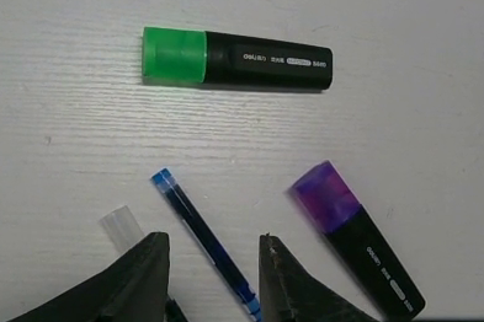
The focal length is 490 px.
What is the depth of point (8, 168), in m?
0.24
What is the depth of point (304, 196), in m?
0.27
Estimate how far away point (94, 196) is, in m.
0.25
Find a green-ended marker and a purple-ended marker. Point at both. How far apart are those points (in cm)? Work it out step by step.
Green-ended marker: pixel (239, 59), depth ≈ 25.5 cm
Purple-ended marker: pixel (356, 240), depth ≈ 26.8 cm
Gap across the image ≈ 11.7 cm
Depth gap = 26.8 - 25.5 = 1.3 cm
Total distance = √(gap across the image² + depth gap²) = √(11.7² + 1.3²) = 11.8 cm
